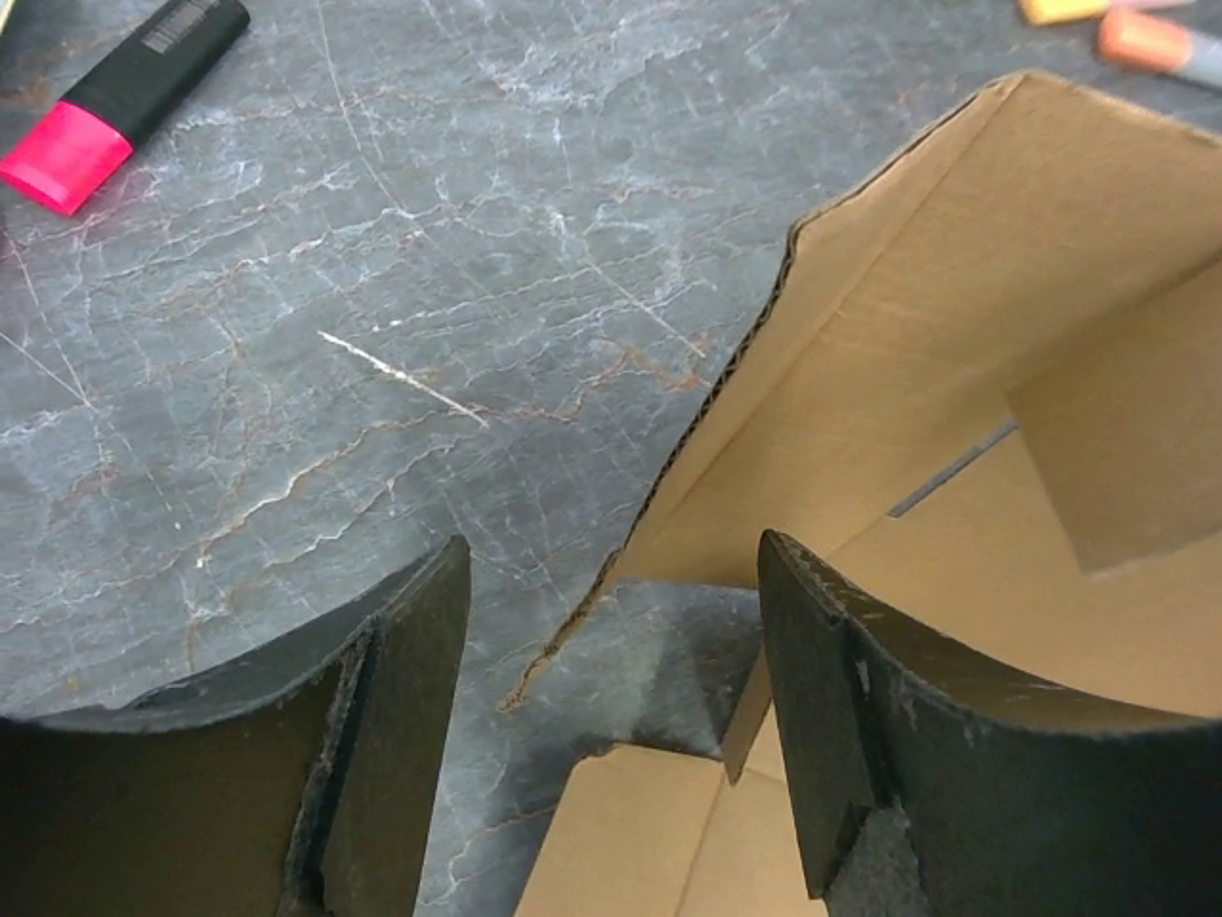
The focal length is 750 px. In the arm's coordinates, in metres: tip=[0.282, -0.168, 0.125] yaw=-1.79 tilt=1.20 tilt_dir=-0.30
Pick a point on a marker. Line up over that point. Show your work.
Marker: pixel (104, 119)
Spot straight below the gripper: (548, 617)
Gap right in the picture ≈ -0.160 m
Gap up in the picture ≈ 0.161 m
Picture right, in the arm's axes = (cos(yaw), sin(yaw)) = (cos(-1.79), sin(-1.79)) = (-0.217, -0.976)
Picture up, in the arm's axes = (-sin(yaw), cos(yaw)) = (0.976, -0.217)
Move = gap right × picture right + gap up × picture up = -0.160 × (-0.217, -0.976) + 0.161 × (0.976, -0.217) = (0.192, 0.121) m
Target = tip + move = (0.282, -0.168) + (0.192, 0.121) = (0.474, -0.047) m
Length of the move = √(0.192² + 0.121²) = 0.227 m
Already lined up (within 0.02 m)? 0.227 ≥ 0.02, so no
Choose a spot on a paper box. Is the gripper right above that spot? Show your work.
Paper box: pixel (969, 396)
Spot straight below the gripper: (548, 617)
Gap right in the picture ≈ 0.079 m
Gap up in the picture ≈ 0.037 m
Picture right, in the arm's axes = (cos(yaw), sin(yaw)) = (cos(-1.79), sin(-1.79)) = (-0.217, -0.976)
Picture up, in the arm's axes = (-sin(yaw), cos(yaw)) = (0.976, -0.217)
Move = gap right × picture right + gap up × picture up = 0.079 × (-0.217, -0.976) + 0.037 × (0.976, -0.217) = (0.019, -0.085) m
Target = tip + move = (0.282, -0.168) + (0.019, -0.085) = (0.301, -0.253) m
Length of the move = √(0.019² + (-0.085)²) = 0.087 m
Lined up (within 0.02 m)? 0.087 ≥ 0.02, so no
